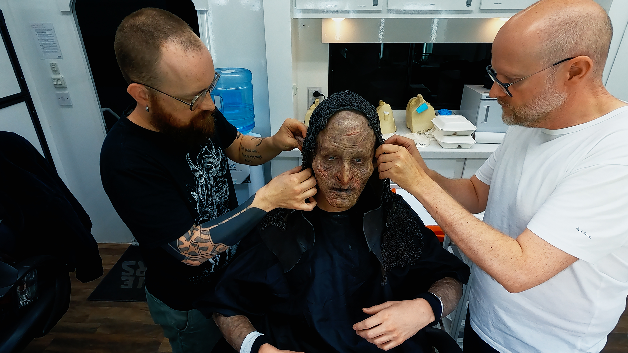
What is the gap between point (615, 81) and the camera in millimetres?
2443

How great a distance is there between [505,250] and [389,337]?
404 millimetres

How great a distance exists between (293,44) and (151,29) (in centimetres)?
173

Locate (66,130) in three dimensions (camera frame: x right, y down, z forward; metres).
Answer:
(-2.05, -0.38, 2.83)

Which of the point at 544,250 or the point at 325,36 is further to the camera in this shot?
the point at 325,36

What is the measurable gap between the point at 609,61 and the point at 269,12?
7.76ft

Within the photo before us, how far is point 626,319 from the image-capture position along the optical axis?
2.36 metres

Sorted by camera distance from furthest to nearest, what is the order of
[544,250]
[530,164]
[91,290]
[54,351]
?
[91,290] → [54,351] → [530,164] → [544,250]

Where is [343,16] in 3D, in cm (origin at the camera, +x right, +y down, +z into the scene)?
(21, -113, 245)

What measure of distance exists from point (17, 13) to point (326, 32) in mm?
2289

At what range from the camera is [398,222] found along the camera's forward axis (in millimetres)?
1181

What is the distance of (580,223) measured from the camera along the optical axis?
84cm

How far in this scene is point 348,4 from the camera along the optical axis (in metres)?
2.40

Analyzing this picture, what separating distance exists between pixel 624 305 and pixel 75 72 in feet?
11.1

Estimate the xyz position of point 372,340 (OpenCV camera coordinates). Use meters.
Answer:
(0.17, 0.48, 1.01)

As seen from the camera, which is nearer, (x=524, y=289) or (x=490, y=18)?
(x=524, y=289)

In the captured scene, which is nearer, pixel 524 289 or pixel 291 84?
pixel 524 289

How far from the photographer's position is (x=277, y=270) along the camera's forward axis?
3.92 feet

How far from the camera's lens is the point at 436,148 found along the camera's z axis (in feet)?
8.74

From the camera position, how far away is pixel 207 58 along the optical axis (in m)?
1.08

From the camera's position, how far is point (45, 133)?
280 centimetres

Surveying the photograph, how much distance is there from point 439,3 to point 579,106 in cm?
180

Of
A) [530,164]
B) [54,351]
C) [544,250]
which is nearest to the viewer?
[544,250]
